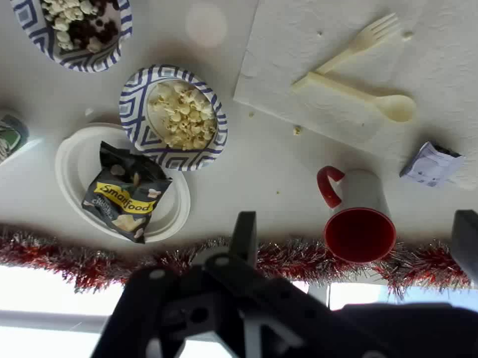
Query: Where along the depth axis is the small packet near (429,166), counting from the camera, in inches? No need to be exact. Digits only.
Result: 19
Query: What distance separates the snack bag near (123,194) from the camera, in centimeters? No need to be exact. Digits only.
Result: 56
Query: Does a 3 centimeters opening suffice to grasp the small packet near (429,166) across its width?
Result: Nope.
